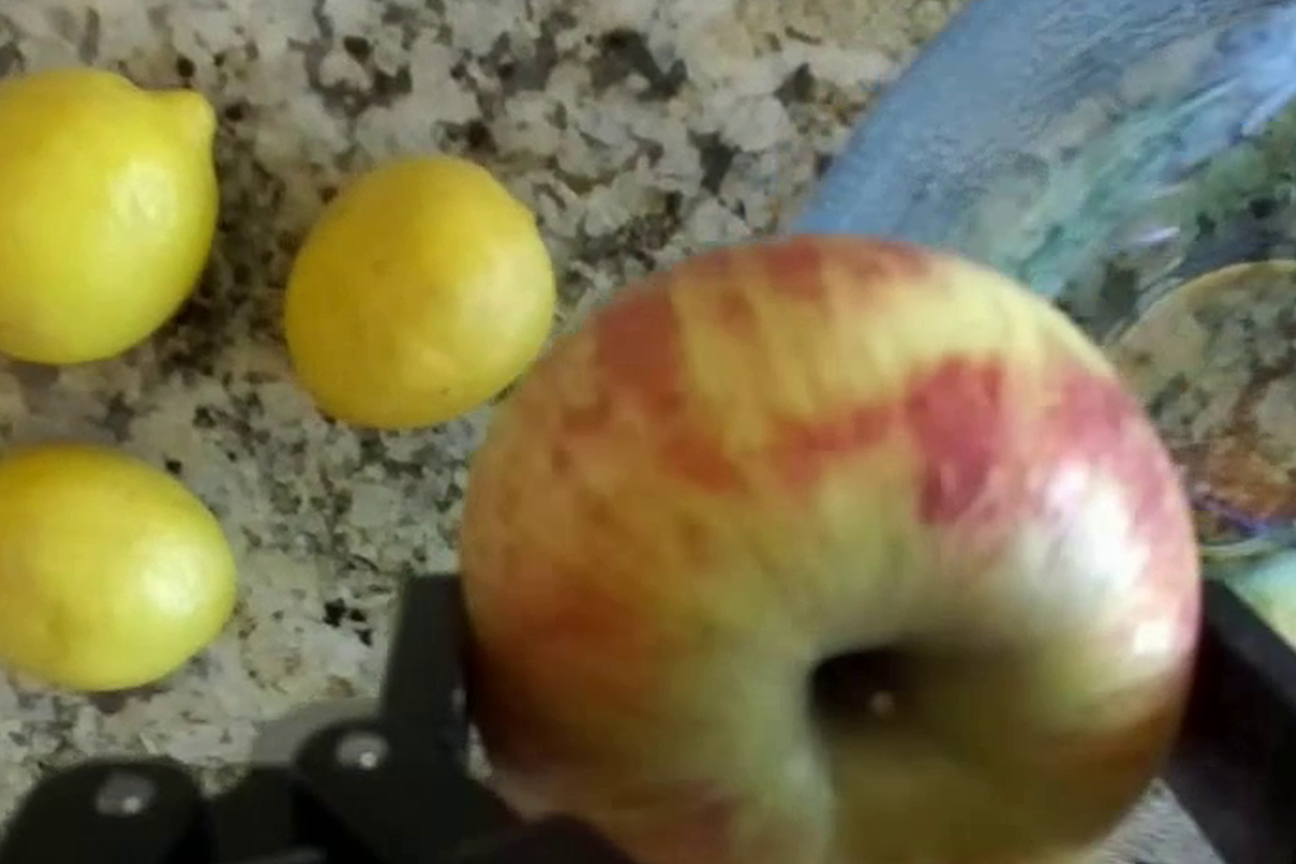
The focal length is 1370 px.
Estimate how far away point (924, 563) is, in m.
0.132
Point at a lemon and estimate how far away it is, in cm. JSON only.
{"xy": [73, 182], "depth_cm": 28.1}
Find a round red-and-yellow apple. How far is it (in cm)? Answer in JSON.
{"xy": [829, 556], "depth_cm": 13.1}
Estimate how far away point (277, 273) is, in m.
0.340
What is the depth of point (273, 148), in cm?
32.8
